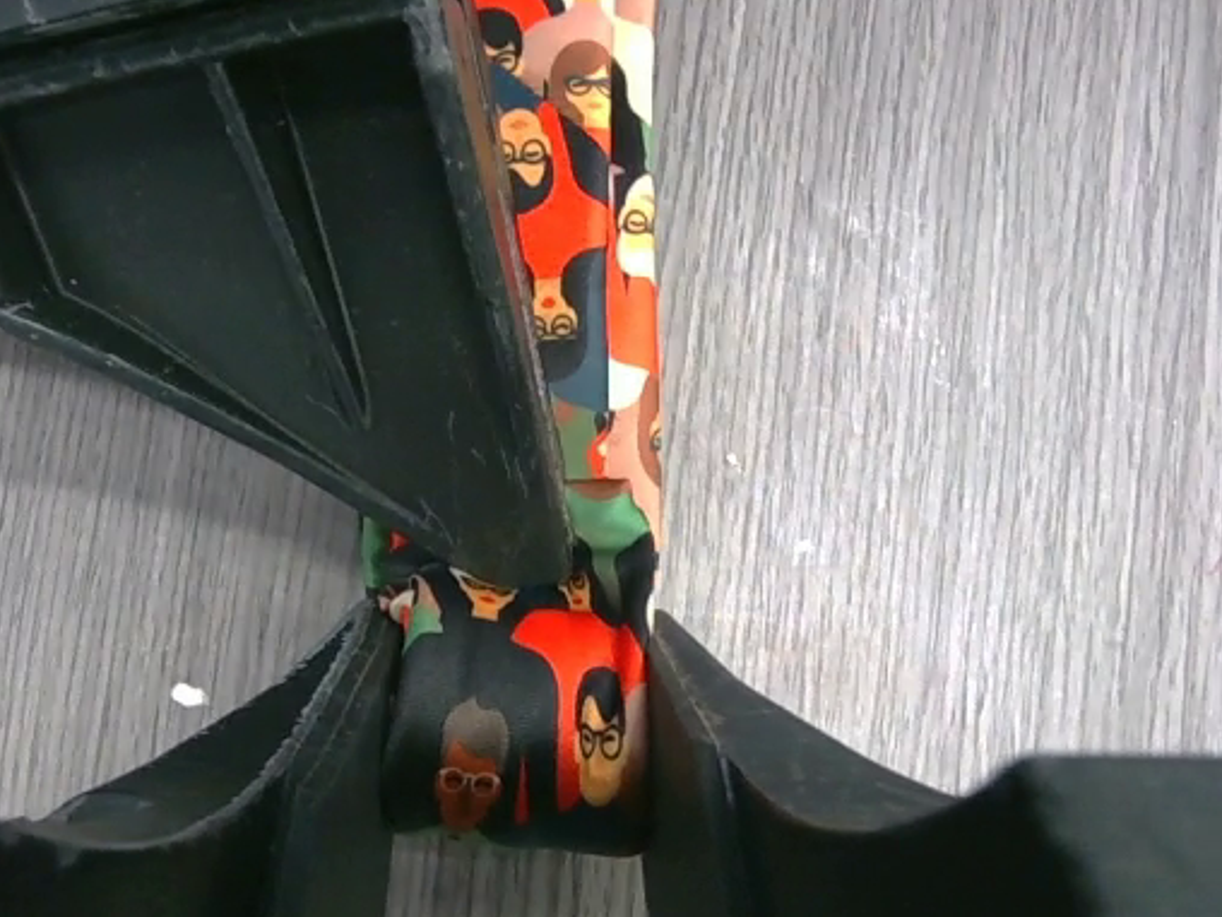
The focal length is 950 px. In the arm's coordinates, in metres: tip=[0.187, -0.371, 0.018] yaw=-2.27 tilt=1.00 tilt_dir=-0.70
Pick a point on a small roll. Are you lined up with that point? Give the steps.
Small roll: at (513, 749)
Going straight down, the gripper lands at: (515, 628)
Offset right in the image ~ 0.000 m
Offset up in the image ~ -0.016 m
Image right, in the arm's axes = (cos(yaw), sin(yaw)) = (cos(-2.27), sin(-2.27)) = (-0.644, -0.765)
Image up, in the arm's axes = (-sin(yaw), cos(yaw)) = (0.765, -0.644)
Move = offset right * image right + offset up * image up = 0.000 * (-0.644, -0.765) + (-0.016) * (0.765, -0.644) = (-0.012, 0.010) m
Goal = tip + move = (0.187, -0.371) + (-0.012, 0.010) = (0.175, -0.361) m
Distance to move = sqrt((-0.012)**2 + 0.010**2) = 0.016 m
Lined up (within 0.02 m)? 0.016 < 0.02, so yes
